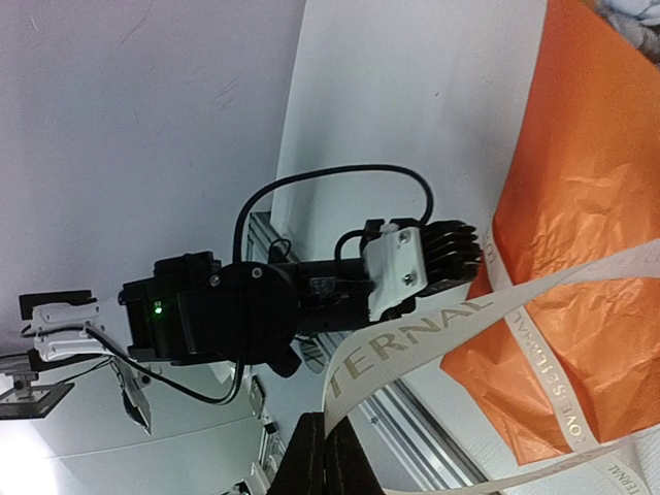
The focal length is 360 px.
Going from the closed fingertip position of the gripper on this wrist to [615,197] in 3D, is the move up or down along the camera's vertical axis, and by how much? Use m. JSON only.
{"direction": "up", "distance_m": 0.079}

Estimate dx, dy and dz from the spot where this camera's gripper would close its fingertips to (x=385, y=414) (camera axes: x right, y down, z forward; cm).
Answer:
(8.3, 17.5, 35.0)

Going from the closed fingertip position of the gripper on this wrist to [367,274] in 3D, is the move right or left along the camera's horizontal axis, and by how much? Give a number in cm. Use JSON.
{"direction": "right", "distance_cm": 3.1}

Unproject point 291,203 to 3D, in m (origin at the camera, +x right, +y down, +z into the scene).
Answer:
(-0.057, -0.081, 0.646)

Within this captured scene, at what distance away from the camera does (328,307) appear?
0.832ft

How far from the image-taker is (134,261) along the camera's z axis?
2.143 feet

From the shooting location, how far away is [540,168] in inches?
7.95

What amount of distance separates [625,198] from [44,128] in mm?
707

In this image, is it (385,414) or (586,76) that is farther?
(385,414)

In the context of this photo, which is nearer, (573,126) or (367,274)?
(573,126)

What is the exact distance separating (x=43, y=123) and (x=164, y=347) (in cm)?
47.0

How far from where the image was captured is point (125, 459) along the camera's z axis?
4.865 ft

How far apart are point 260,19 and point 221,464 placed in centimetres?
212.3

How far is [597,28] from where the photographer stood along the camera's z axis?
127 mm

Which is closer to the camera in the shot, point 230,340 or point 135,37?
point 230,340

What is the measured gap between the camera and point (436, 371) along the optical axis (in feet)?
1.236

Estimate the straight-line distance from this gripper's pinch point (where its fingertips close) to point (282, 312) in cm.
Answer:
10.9

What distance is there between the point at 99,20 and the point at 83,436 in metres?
1.804

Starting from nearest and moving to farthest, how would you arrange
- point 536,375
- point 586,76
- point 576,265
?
point 586,76, point 576,265, point 536,375

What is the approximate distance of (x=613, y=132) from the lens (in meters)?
0.140

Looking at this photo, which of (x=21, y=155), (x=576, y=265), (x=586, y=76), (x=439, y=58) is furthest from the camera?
(x=21, y=155)

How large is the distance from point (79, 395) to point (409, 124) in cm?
159.9

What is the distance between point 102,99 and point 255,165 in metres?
0.319

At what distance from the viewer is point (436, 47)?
1.037 feet

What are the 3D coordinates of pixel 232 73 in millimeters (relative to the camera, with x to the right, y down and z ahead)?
(-157, -304, 555)

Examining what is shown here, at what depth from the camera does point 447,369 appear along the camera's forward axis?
322mm

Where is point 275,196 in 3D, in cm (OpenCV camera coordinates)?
(-9.4, -10.4, 70.7)
